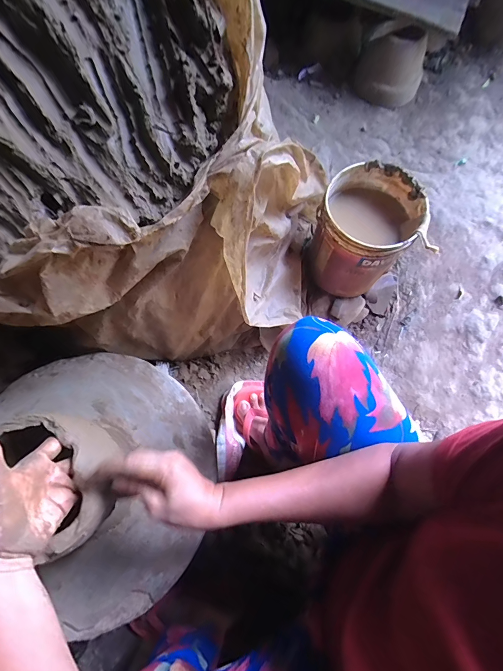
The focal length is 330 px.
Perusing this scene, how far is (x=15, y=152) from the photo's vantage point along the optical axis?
1.160 feet

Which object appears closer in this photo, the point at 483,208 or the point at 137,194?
the point at 137,194

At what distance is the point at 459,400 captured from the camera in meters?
0.74

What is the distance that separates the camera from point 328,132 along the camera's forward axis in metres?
0.85

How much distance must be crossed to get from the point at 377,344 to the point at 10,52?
75.5 centimetres

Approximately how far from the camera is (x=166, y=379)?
51.7 cm

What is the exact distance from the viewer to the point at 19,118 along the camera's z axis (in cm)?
35.7

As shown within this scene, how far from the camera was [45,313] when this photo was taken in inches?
13.82

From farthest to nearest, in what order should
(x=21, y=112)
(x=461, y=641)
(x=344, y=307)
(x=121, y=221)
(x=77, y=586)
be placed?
1. (x=344, y=307)
2. (x=77, y=586)
3. (x=21, y=112)
4. (x=121, y=221)
5. (x=461, y=641)

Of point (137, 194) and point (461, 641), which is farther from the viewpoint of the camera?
point (137, 194)

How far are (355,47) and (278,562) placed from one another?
1180 mm

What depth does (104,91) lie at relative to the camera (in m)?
0.37

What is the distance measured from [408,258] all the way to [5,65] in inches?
30.05

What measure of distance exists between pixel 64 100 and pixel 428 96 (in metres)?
0.95

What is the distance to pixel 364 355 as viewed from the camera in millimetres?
358

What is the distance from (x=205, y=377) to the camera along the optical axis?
697mm

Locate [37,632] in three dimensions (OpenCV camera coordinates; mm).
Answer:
(-155, 216, 241)

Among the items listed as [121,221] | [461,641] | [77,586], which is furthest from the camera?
[77,586]

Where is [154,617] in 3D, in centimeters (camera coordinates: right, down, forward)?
(-18.1, 52.4, 61.3)

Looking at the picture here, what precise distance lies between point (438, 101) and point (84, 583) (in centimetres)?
128.4

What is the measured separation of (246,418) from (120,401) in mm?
276

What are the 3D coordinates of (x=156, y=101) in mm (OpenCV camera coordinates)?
(-104, -256, 370)

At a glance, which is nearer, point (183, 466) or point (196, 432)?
point (183, 466)
